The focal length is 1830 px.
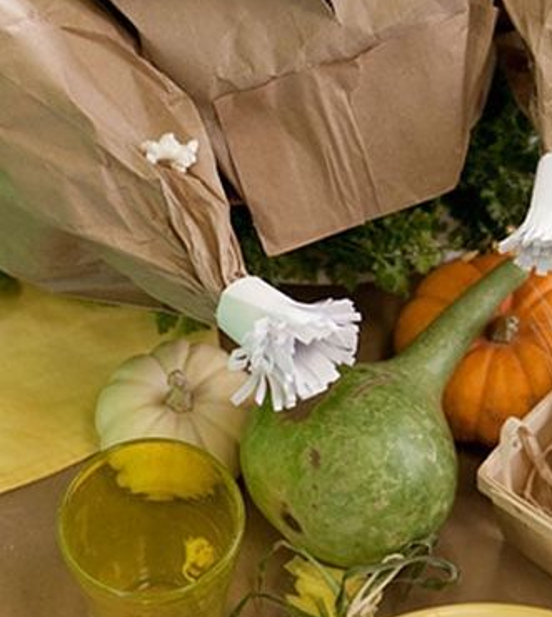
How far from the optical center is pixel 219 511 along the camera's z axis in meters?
1.10

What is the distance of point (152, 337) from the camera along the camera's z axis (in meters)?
1.27

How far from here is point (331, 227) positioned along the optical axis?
1.16 m

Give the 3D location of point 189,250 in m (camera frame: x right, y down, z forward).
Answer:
(-0.05, -0.03, 1.07)

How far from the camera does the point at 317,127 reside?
1.15m

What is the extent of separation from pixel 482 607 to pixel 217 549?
16cm

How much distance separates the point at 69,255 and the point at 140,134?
0.32 ft

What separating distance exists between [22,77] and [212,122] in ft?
0.42

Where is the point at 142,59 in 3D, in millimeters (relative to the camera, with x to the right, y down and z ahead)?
(-81, -152, 1109)

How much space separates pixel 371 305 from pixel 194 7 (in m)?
0.27

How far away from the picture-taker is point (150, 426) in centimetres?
118

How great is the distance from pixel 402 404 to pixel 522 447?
3.1 inches

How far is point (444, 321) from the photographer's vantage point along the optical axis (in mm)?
1164

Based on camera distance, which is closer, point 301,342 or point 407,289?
point 301,342

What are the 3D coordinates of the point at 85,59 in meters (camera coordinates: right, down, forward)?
(-0.11, -0.15, 1.09)

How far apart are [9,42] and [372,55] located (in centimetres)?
23

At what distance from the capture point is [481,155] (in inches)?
48.7

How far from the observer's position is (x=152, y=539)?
112cm

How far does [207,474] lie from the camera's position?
42.9 inches
